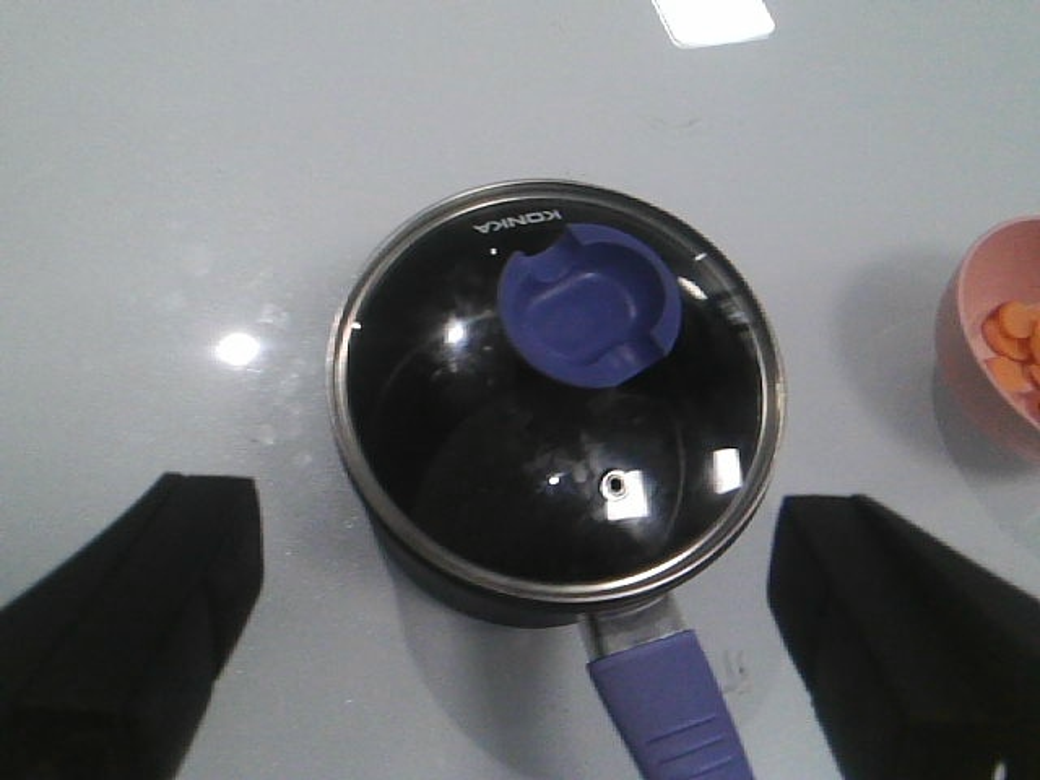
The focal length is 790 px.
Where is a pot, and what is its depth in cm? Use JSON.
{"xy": [558, 377], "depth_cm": 25.0}
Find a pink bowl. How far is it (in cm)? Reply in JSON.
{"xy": [998, 272], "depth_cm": 42.1}
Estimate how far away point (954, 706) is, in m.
0.074
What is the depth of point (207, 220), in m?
0.421
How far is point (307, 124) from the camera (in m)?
0.458
